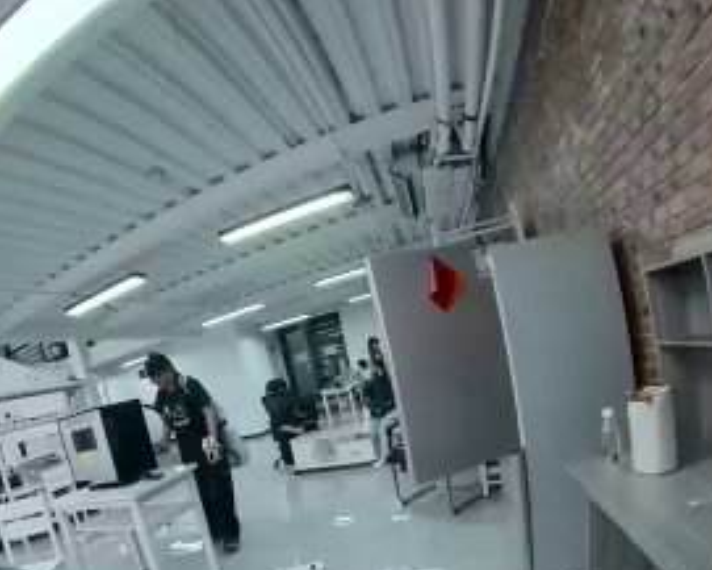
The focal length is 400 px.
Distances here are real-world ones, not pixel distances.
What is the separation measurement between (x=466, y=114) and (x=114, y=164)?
2.28m

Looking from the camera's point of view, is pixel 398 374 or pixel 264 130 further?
pixel 264 130

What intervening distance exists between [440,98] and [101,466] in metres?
2.81

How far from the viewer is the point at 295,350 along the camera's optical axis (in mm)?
5073

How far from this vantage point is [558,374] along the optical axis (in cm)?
155.4

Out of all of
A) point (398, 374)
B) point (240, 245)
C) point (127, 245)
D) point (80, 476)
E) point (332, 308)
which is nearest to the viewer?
point (398, 374)

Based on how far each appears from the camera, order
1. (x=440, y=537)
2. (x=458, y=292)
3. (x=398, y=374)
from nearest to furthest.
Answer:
(x=398, y=374) < (x=458, y=292) < (x=440, y=537)

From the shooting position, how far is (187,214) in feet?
10.96

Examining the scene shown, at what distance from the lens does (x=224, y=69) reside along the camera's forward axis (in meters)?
2.23

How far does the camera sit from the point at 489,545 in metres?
1.94

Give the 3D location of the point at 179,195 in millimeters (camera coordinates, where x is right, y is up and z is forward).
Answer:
(-1426, 821, 3299)

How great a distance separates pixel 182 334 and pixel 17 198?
2874mm

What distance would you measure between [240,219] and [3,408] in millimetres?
3324

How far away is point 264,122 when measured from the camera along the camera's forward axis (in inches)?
112.08

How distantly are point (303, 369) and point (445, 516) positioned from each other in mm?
2940

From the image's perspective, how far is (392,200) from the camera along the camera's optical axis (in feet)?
15.57

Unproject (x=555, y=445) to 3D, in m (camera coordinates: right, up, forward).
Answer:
(0.832, -0.582, 1.510)

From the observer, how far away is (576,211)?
2051mm

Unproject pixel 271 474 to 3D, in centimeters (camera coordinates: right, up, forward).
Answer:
(-100.0, -232.5, 452.2)

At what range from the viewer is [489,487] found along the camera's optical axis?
274.8 cm

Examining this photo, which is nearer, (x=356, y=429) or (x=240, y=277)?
(x=356, y=429)

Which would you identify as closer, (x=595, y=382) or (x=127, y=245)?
(x=595, y=382)

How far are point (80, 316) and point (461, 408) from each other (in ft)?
15.51
